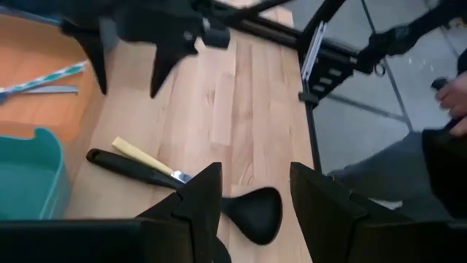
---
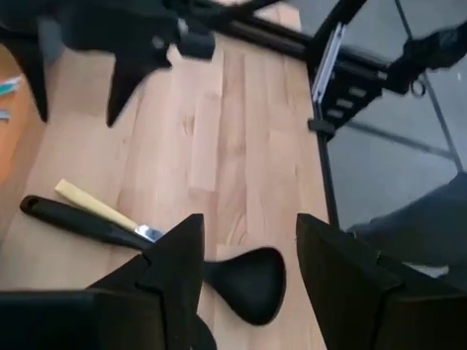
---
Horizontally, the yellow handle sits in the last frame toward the left.
